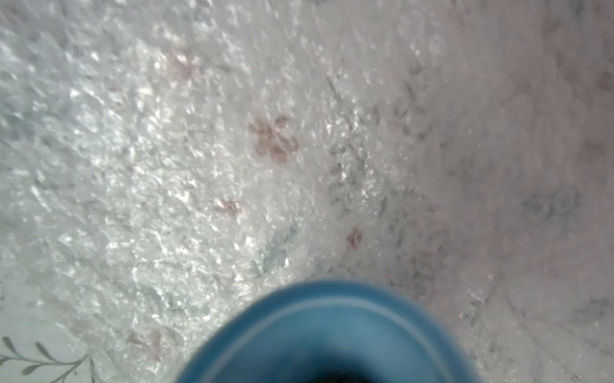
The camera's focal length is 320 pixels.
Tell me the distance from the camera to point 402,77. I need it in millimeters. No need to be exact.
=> 117 mm
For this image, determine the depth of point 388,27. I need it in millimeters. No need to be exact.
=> 114 mm
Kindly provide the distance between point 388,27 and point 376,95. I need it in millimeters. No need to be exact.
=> 21 mm
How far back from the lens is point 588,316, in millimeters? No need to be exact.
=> 140 mm
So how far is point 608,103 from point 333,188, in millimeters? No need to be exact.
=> 118 mm
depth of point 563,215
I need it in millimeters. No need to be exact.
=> 129 mm
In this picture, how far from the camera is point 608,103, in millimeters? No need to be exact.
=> 119 mm
